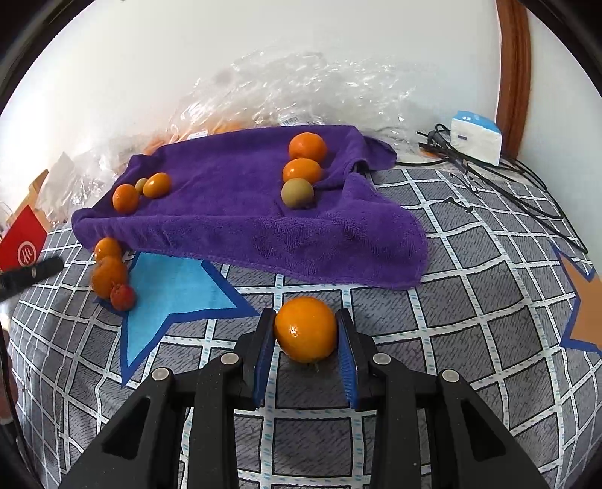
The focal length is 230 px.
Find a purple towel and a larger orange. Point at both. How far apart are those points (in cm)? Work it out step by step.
Purple towel: pixel (230, 225), depth ~ 14.5 cm
Larger orange: pixel (306, 323), depth ~ 10.1 cm
Offset across the image ~ 7.0 cm
Depth offset = 14.5 - 10.1 = 4.4 cm
Straight-line distance = sqrt(offset across the image**2 + depth offset**2) = sqrt(7.0**2 + 4.4**2) = 8.3 cm
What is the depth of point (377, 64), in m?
0.251
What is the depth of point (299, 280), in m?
0.152
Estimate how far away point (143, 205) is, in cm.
24.4
